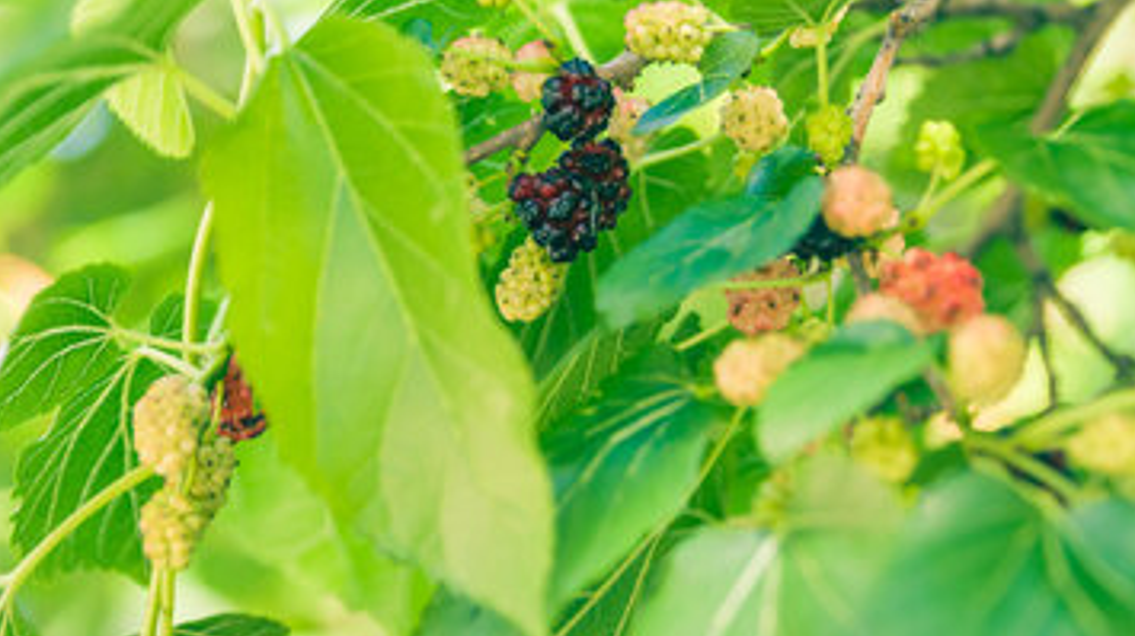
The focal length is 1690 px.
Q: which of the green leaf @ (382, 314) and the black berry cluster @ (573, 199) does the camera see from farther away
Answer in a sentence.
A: Of the green leaf @ (382, 314) and the black berry cluster @ (573, 199), the camera is farther from the black berry cluster.
